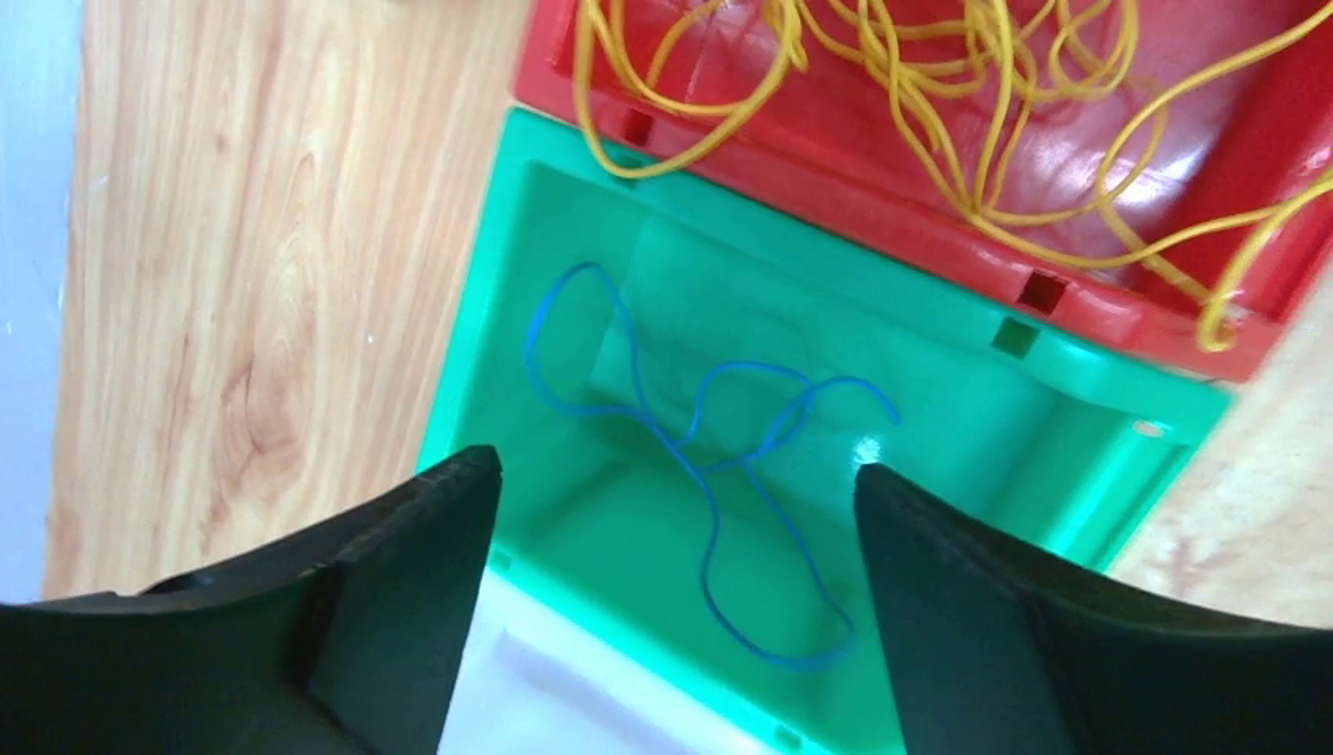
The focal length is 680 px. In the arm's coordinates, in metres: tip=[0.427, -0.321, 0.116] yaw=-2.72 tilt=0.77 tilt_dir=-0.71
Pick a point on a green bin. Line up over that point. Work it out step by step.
Green bin: pixel (488, 315)
Going straight down, the gripper lands at: (781, 395)
Gap right in the picture ≈ -0.058 m
Gap up in the picture ≈ 0.030 m
Picture right, in the arm's axes = (cos(yaw), sin(yaw)) = (cos(-2.72), sin(-2.72)) = (-0.912, -0.409)
Picture up, in the arm's axes = (-sin(yaw), cos(yaw)) = (0.409, -0.912)
Move = gap right * picture right + gap up * picture up = -0.058 * (-0.912, -0.409) + 0.030 * (0.409, -0.912) = (0.065, -0.004) m
Target = tip + move = (0.427, -0.321) + (0.065, -0.004) = (0.492, -0.325) m
Distance to move = sqrt(0.065^2 + (-0.004)^2) = 0.065 m
Lined up before moving (within 0.02 m)? 0.065 >= 0.02, so no
